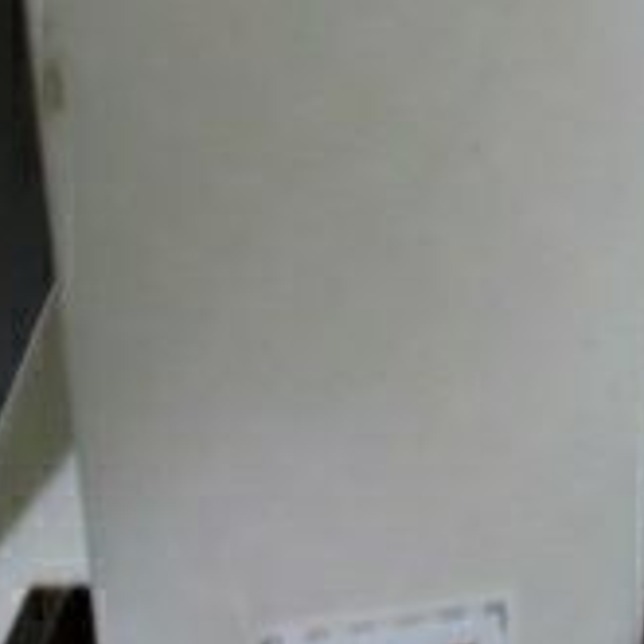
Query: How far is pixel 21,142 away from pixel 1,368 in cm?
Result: About 5 cm, straight-line.
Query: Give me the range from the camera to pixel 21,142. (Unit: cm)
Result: 21 cm or so.
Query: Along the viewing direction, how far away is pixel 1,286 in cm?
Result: About 22 cm.
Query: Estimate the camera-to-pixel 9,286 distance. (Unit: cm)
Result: 22 cm or so.
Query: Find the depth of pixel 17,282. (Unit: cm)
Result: The depth is 22 cm.
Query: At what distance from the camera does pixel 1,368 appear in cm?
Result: Looks like 22 cm.
